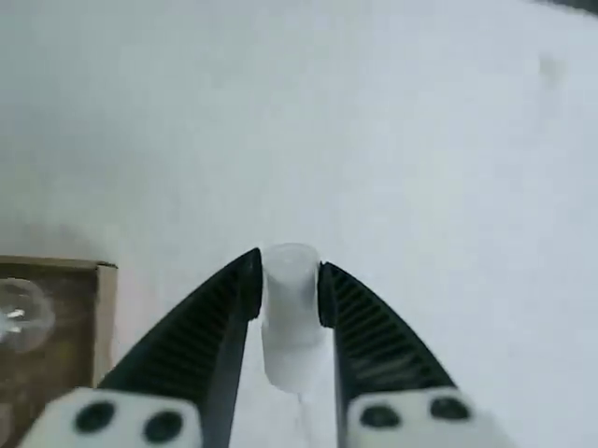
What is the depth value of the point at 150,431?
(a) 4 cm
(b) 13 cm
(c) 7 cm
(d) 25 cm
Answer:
c
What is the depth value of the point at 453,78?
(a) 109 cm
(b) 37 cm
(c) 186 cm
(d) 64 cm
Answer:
b
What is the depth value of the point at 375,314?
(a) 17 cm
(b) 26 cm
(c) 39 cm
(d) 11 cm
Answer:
d
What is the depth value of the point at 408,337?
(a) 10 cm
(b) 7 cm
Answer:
a
